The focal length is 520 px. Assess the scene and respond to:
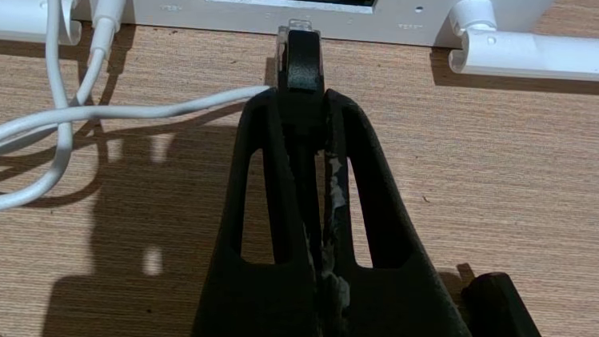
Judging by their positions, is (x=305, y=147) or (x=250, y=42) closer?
(x=305, y=147)

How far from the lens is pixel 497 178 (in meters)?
0.171

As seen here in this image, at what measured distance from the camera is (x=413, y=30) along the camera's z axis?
181mm

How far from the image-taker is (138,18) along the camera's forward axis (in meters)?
0.170

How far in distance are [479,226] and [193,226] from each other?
86mm

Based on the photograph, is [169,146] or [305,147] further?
[169,146]

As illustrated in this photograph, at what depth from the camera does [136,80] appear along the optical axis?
164mm

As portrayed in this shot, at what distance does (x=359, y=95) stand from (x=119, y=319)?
0.102m

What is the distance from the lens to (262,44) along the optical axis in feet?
0.587

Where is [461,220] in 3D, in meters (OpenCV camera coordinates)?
(0.048, 0.015, 0.162)

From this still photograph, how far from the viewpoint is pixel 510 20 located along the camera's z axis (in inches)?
7.07

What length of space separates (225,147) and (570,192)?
11.1 centimetres

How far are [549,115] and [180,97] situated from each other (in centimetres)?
12.6

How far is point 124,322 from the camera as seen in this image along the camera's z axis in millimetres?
131

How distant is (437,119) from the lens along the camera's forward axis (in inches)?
6.98

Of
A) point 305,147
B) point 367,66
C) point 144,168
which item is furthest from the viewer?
point 367,66

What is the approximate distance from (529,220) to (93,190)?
131mm

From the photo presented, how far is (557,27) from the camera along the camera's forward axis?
208 millimetres

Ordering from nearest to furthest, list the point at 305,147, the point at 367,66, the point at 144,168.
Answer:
the point at 305,147 → the point at 144,168 → the point at 367,66

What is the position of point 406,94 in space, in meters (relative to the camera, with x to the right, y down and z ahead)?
(0.036, -0.026, 0.180)

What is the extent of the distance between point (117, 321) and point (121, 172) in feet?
0.137

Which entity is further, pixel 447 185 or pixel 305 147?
pixel 447 185

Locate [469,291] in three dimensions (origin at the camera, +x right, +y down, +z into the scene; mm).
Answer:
(45, 33, 146)
